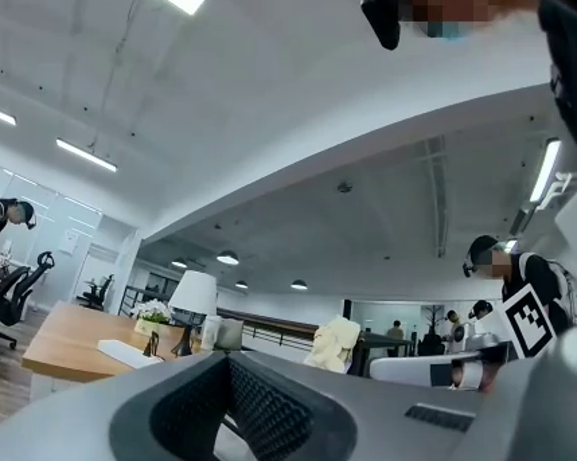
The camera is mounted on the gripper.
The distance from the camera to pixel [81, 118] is 7.4 ft.
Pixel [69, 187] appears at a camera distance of 8.2 ft.
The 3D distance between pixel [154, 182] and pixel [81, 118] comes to 6.9 ft.
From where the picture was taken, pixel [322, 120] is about 5.5 ft away.
